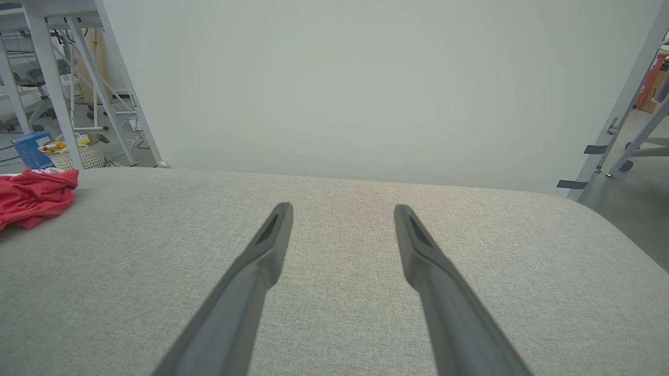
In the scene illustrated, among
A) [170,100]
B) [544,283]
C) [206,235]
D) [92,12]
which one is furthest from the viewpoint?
[92,12]

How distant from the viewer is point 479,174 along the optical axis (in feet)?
2.087

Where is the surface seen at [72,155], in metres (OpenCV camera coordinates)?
(-1.125, -0.139, 1.062)

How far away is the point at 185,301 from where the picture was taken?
25.3 centimetres

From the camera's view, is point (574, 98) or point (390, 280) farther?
point (574, 98)

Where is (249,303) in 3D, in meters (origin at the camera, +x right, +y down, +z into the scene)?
(-0.022, 0.030, 0.066)

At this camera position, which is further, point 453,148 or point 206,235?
point 453,148

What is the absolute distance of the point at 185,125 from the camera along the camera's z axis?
73.8 centimetres

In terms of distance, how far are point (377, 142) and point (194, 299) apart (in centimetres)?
51.4

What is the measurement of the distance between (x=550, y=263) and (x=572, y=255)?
4.2 centimetres

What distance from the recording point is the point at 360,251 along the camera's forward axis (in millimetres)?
307

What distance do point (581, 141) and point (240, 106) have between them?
81.3 cm

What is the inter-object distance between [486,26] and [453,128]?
206mm

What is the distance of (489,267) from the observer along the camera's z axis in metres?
0.287

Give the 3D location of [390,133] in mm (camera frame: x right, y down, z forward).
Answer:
(140, -131, 625)

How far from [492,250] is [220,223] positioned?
13.92 inches

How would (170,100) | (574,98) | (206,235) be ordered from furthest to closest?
(170,100) → (574,98) → (206,235)

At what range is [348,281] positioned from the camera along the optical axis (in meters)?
0.271

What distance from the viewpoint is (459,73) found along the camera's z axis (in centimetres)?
53.0

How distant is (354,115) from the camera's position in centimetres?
61.9

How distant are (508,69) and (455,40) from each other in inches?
4.90

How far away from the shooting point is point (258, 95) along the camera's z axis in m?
0.641

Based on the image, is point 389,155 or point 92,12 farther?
point 92,12
